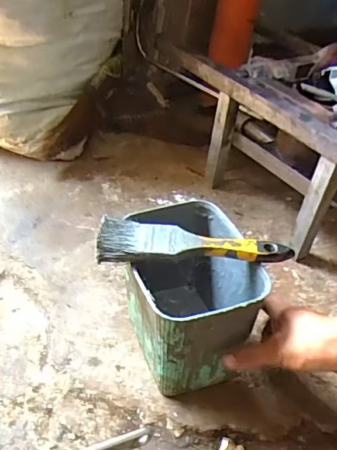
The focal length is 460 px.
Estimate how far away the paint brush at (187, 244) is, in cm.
44.8
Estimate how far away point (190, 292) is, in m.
0.457
